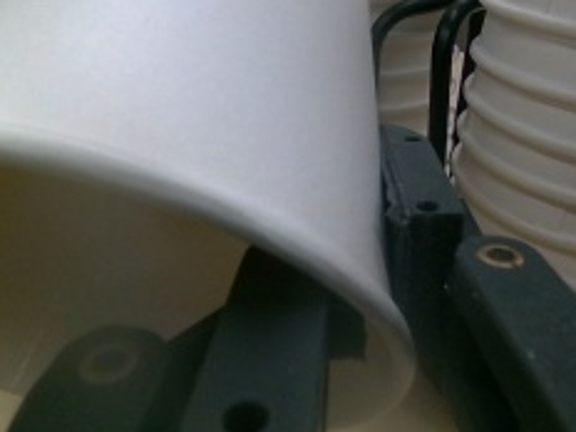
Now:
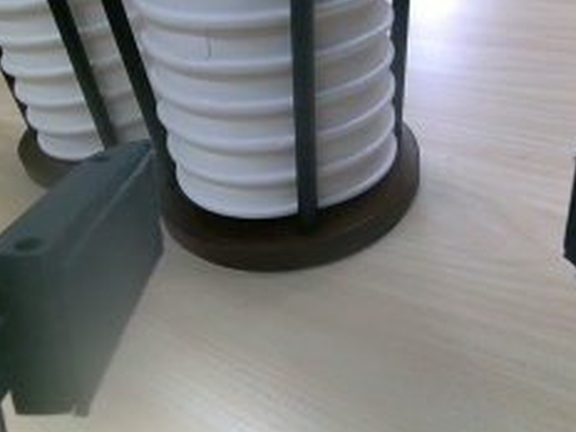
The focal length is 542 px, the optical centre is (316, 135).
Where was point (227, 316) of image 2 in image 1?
out of view
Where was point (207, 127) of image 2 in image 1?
hidden
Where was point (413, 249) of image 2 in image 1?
out of view
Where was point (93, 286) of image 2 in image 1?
on the gripper
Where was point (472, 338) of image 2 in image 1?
out of view
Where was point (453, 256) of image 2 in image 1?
out of view
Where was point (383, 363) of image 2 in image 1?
out of view
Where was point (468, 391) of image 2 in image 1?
out of view
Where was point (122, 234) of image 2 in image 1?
on the gripper
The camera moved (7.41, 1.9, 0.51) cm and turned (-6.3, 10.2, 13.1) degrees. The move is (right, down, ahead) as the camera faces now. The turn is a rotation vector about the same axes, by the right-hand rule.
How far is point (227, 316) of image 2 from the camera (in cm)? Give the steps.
Match in image 1: out of view, so can't triangulate
Depth by eye ≈ 17.2 cm
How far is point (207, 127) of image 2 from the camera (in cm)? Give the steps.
Match in image 1: hidden, so can't triangulate
Depth by eye ≈ 17.3 cm
